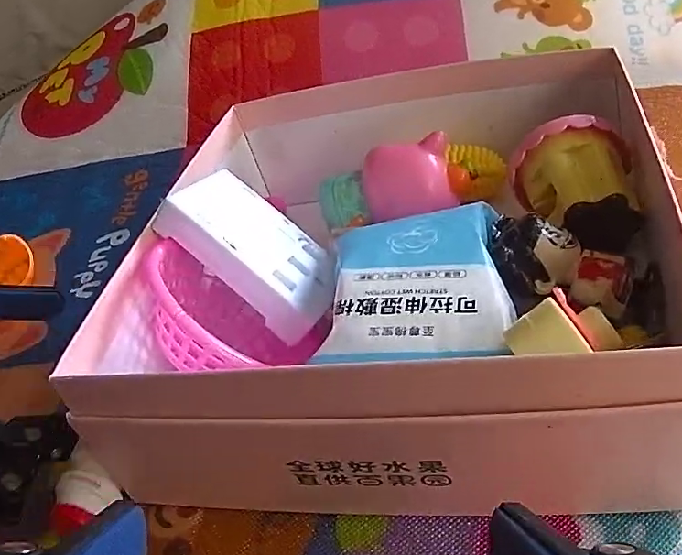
Say the depth of the surface at (525,265).
a) 14.4 centimetres b) 36.5 centimetres c) 22.9 centimetres
c
How far away does the surface at (93,385) sit from the point where this was shot?
a) 32.5 centimetres b) 7.6 centimetres c) 20.1 centimetres d) 12.4 centimetres
c
What's the depth of the surface at (460,170) in this frame?
a) 52.5 centimetres b) 29.5 centimetres
b
